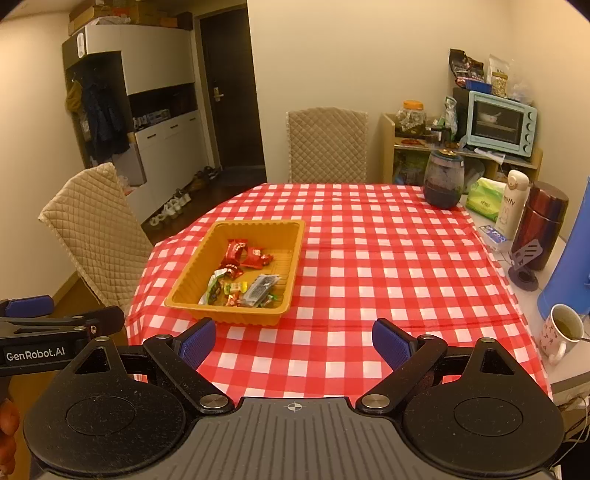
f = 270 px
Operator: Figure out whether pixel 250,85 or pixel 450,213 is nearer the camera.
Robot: pixel 450,213
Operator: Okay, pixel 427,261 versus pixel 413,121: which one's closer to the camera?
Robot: pixel 427,261
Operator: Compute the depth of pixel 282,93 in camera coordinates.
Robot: 4.8 feet
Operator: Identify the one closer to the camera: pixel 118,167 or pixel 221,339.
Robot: pixel 221,339
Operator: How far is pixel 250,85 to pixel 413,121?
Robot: 7.8 feet
